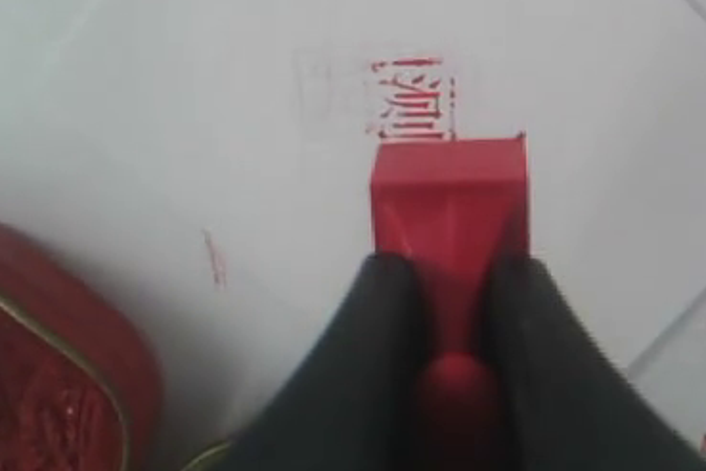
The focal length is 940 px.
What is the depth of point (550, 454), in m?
0.076
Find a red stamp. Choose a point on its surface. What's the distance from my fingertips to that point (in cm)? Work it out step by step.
Where the fingertips would meet: pixel (454, 380), depth ≈ 12.0 cm
Red stamp: pixel (412, 87), depth ≈ 20.6 cm
Ahead = object depth − fingertip depth = 20.6 − 12.0 = 8.6 cm
Right of the fingertips ≈ -0.8 cm
Down from the fingertips ≈ -4.0 cm
Distance = √(ahead² + right² + down²) = √(8.6² + (-0.8)² + (-4.0)²) = 9.5 cm
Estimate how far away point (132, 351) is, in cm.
22.0
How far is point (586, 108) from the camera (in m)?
0.204
